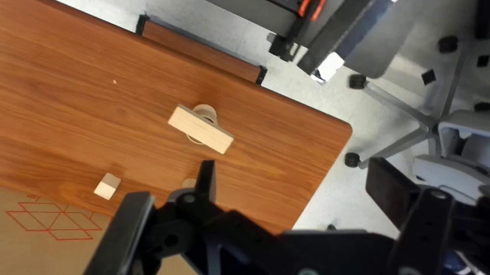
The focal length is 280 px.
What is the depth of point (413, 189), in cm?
12.7
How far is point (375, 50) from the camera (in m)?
0.457
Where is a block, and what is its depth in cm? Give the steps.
Location: (200, 129)
Edges: (172, 113), (229, 146)
Apparent span = √((229 - 172)² + (146 - 113)²) = 66 px
Physical span ≈ 9.0 cm
Depth = focal length · physical span / apparent span = 280 · 9.0 / 66 = 38.2 cm
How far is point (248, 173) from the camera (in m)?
0.522
